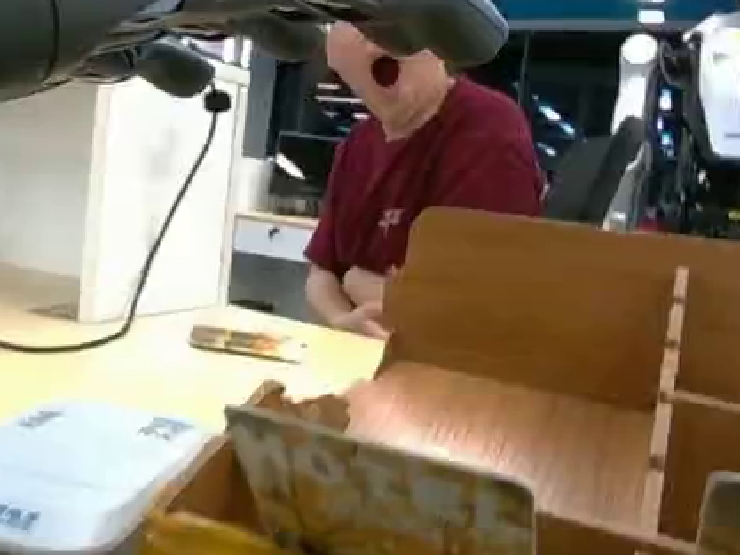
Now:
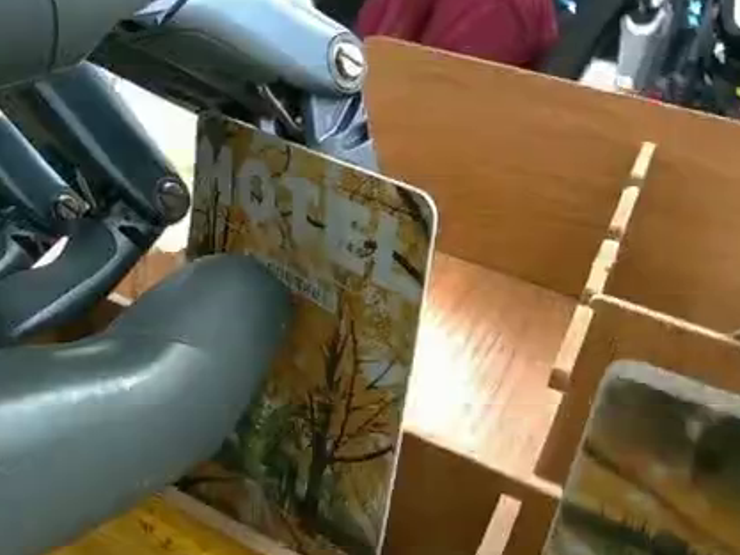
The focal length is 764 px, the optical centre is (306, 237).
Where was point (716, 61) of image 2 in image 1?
[701, 188]
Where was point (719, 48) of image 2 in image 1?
[702, 176]
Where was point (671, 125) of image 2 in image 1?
[696, 253]
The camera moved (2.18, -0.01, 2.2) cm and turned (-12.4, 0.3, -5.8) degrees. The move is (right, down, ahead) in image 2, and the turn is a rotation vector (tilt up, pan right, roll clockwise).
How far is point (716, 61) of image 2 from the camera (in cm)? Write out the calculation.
Same point in image 1: (701, 188)
Lens distortion: small
Without the rotation = (701, 188) rotated by (12.4, -0.3, 5.8) degrees = (720, 60)
Disparity in x = 720 − 716 = 4 px, too small to triangulate
Estimated depth ≈ 185.9 cm
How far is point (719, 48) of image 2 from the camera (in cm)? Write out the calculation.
Same point in image 1: (702, 176)
Lens distortion: small
Without the rotation = (702, 176) rotated by (12.4, -0.3, 5.8) degrees = (724, 47)
Disparity in x = 724 − 719 = 5 px, too small to triangulate
Estimated depth ≈ 183.5 cm
